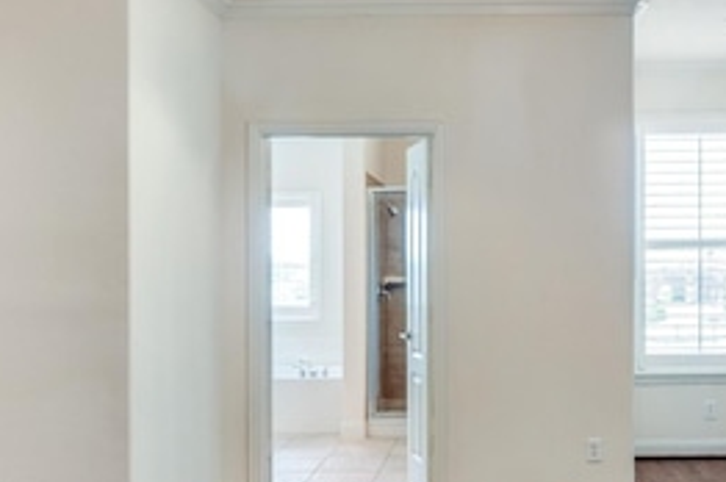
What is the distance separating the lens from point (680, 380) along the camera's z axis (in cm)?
547

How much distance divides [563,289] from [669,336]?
1719mm

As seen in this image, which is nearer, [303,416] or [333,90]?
[333,90]

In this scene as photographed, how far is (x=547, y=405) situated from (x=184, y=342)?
6.03 feet

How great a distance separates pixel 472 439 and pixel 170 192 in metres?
1.92

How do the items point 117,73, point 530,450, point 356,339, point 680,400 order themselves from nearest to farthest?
point 117,73 < point 530,450 < point 680,400 < point 356,339

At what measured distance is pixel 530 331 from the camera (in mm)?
4278

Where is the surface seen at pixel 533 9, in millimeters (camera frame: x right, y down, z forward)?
(903, -1183, 4358)

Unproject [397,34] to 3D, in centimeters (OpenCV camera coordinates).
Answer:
(21, -106, 450)

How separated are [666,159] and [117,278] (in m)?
3.80

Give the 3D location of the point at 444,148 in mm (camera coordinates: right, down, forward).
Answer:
(451, -474, 4417)

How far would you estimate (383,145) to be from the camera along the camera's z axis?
7.45 metres

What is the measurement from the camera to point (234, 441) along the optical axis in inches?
176

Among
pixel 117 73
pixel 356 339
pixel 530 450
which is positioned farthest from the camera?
pixel 356 339

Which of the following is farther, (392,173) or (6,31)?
(392,173)

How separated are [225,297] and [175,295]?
59 centimetres

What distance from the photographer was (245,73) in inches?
182

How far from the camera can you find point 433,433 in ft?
14.2

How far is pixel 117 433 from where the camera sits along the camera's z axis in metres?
3.43

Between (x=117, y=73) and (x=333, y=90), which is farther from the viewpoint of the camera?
(x=333, y=90)

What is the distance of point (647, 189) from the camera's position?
5615 millimetres

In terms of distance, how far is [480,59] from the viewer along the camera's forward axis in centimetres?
442

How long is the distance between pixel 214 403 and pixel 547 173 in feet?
6.87
